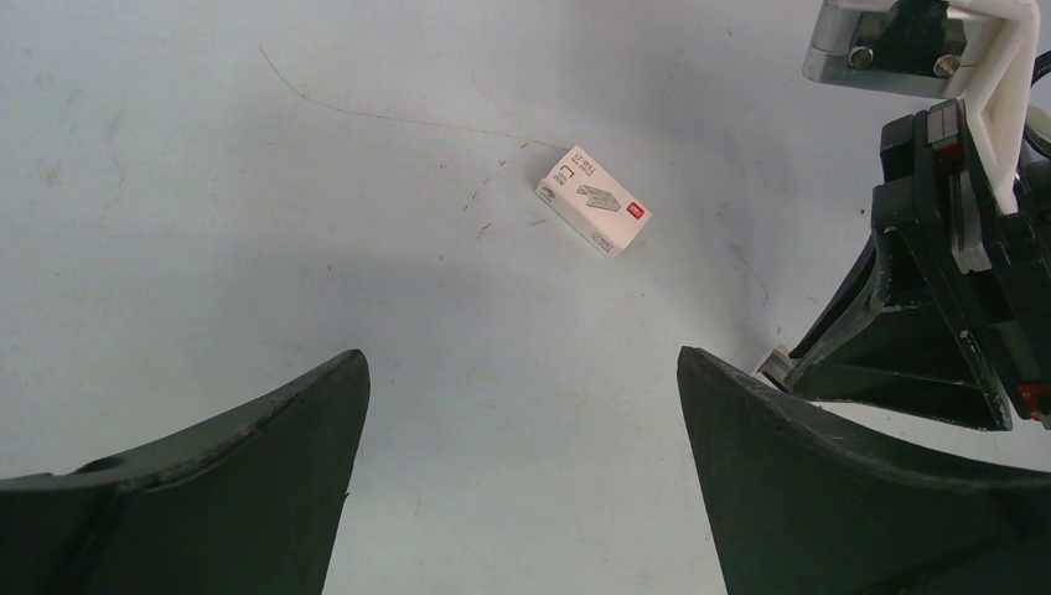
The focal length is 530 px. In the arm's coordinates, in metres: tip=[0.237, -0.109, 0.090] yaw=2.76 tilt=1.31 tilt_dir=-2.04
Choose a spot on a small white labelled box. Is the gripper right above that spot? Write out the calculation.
Small white labelled box: at (578, 189)
Spot straight below the gripper: (459, 420)
Gap right in the picture ~ 0.051 m
Gap up in the picture ~ 0.114 m
Picture right, in the arm's axes = (cos(yaw), sin(yaw)) = (cos(2.76), sin(2.76)) = (-0.928, 0.372)
Picture up, in the arm's axes = (-sin(yaw), cos(yaw)) = (-0.372, -0.928)
Move = gap right * picture right + gap up * picture up = 0.051 * (-0.928, 0.372) + 0.114 * (-0.372, -0.928) = (-0.090, -0.087) m
Target = tip + move = (0.237, -0.109) + (-0.090, -0.087) = (0.147, -0.196) m
Length of the move = sqrt((-0.090)**2 + (-0.087)**2) = 0.125 m
Lined up (within 0.02 m)? 0.125 >= 0.02, so no
